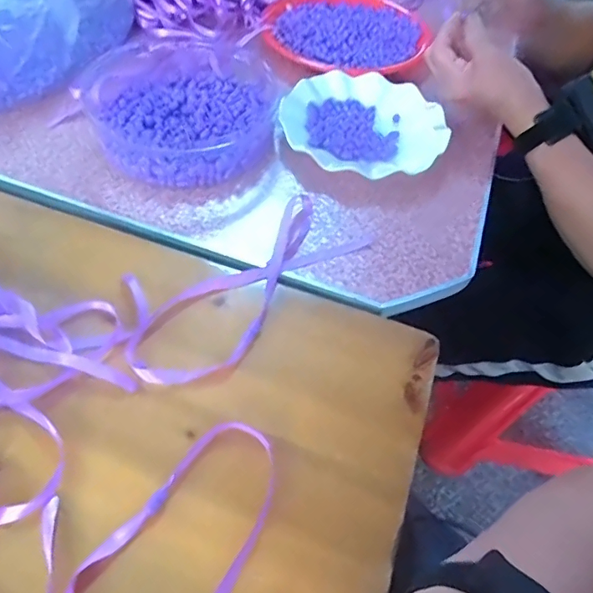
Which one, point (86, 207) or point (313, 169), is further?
point (313, 169)

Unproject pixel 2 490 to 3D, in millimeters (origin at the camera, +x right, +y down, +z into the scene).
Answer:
(-186, 123, 298)

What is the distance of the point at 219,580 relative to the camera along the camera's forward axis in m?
0.279

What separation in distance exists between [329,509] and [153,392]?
147 millimetres

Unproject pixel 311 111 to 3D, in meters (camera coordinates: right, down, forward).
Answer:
(0.017, -0.213, 0.558)

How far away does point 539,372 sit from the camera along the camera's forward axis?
2.243 ft

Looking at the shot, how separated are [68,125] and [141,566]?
1.519ft

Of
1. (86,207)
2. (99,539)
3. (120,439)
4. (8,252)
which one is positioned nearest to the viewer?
(99,539)

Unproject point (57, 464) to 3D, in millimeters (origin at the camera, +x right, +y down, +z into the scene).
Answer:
(-159, 112, 314)

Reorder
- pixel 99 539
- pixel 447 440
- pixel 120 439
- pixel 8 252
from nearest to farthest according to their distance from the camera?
1. pixel 99 539
2. pixel 120 439
3. pixel 8 252
4. pixel 447 440

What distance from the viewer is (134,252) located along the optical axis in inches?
16.65

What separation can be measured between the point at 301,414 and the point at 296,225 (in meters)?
0.192

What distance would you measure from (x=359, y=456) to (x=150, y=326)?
18.5 centimetres

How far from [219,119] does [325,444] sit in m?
0.365

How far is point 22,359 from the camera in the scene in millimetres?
351

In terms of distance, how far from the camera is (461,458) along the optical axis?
109.3 centimetres

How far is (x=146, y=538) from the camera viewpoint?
289 mm

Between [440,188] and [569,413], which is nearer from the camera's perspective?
[440,188]

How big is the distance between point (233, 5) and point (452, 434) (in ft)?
3.071

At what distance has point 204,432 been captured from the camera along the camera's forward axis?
1.089ft

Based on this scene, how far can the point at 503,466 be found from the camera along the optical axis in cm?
106.2

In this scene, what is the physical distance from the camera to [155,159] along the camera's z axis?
474 mm
